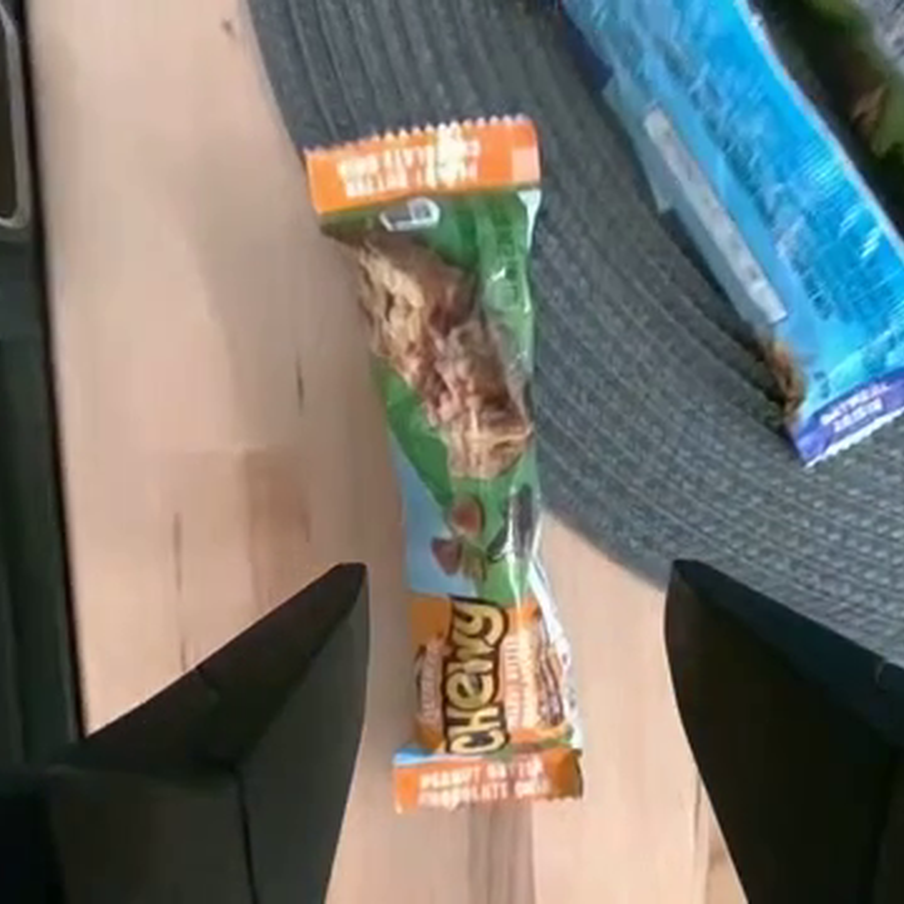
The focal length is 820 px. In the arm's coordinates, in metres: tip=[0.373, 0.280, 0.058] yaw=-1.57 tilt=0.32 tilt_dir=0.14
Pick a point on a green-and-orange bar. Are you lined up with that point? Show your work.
Green-and-orange bar: at (458, 478)
Spot straight below the gripper: (505, 541)
Offset right in the image: about -0.009 m
Offset up in the image: about 0.012 m
Image right, in the arm's axes = (cos(yaw), sin(yaw)) = (cos(-1.57), sin(-1.57)) = (0.001, -1.000)
Image up, in the arm's axes = (-sin(yaw), cos(yaw)) = (1.000, 0.001)
Move = offset right * image right + offset up * image up = -0.009 * (0.001, -1.000) + 0.012 * (1.000, 0.001) = (0.012, 0.009) m
Goal = tip + move = (0.373, 0.280) + (0.012, 0.009) = (0.385, 0.289) m
Distance to move = sqrt(0.012^2 + 0.009^2) = 0.015 m
Lined up (within 0.02 m)? 0.015 < 0.02, so yes
